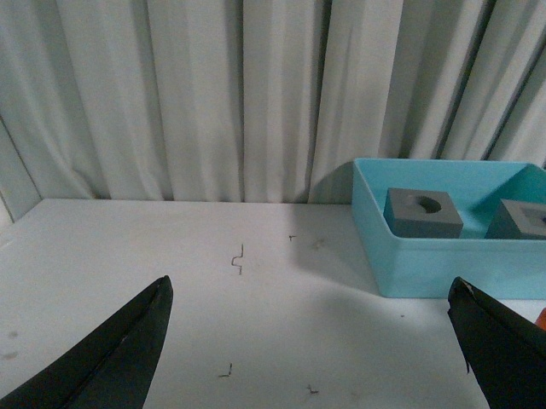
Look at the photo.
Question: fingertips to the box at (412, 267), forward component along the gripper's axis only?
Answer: 24.4cm

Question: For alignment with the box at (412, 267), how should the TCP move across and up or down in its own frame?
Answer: 16.1cm to the right / 19.8cm down

